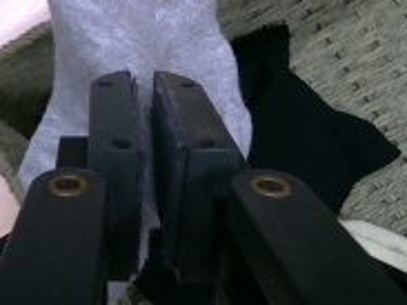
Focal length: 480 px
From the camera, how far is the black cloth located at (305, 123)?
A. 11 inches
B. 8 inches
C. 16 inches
A
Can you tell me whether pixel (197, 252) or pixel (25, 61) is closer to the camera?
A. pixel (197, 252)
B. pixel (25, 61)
A
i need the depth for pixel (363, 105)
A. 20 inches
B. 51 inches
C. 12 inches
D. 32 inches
C
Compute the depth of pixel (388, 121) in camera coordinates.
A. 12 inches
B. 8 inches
A
